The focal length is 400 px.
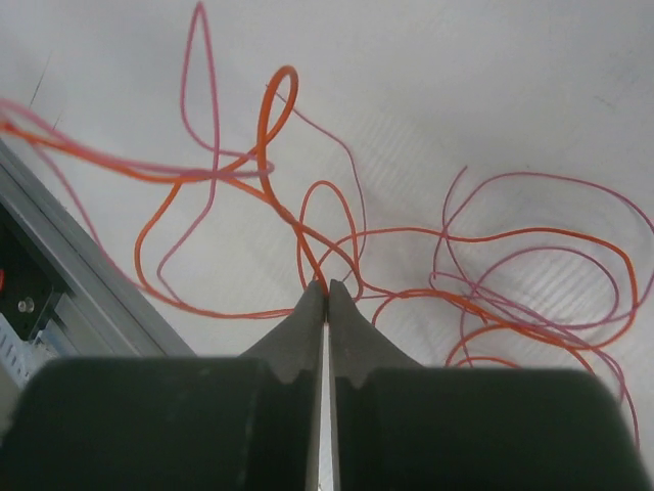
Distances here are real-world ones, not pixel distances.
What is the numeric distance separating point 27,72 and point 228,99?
23.5cm

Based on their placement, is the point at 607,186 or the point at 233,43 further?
the point at 233,43

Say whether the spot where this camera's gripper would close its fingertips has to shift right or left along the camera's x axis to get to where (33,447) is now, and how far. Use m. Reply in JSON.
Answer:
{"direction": "left", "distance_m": 0.021}

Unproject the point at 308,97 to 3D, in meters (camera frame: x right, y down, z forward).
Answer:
(-0.013, -0.096, 0.250)

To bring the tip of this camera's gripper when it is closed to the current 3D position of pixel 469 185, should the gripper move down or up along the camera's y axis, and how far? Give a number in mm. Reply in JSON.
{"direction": "up", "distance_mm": 52}

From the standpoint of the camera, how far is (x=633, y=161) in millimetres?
185

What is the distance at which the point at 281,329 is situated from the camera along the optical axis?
99mm

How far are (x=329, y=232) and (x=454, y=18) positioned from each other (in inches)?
5.40

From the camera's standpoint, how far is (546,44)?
0.199 m

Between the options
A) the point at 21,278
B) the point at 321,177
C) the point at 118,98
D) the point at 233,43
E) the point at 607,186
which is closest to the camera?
the point at 607,186

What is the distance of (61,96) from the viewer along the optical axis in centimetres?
34.4

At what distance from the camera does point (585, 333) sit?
7.56 inches

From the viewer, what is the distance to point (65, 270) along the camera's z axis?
34.2 cm

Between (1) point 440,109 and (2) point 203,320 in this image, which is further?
(2) point 203,320

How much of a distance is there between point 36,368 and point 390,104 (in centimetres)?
37.1

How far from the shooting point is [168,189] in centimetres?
29.6

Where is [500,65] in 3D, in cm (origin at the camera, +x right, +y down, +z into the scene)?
(9.0, -9.7, 20.7)

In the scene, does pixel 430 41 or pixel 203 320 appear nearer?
pixel 430 41

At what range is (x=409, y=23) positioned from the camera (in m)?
0.225

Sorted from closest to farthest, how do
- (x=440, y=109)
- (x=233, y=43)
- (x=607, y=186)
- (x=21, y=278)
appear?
(x=607, y=186) → (x=440, y=109) → (x=233, y=43) → (x=21, y=278)

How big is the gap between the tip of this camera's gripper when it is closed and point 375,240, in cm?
9.2

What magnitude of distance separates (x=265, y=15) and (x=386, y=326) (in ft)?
0.709

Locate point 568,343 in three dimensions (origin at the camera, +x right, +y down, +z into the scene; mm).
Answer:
(118, 45, 195)

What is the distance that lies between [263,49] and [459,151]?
14.8 centimetres

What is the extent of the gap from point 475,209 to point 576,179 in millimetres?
49

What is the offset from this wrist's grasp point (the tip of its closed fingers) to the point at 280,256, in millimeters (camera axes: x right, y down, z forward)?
(-29, -14, 109)

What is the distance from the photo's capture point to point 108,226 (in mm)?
322
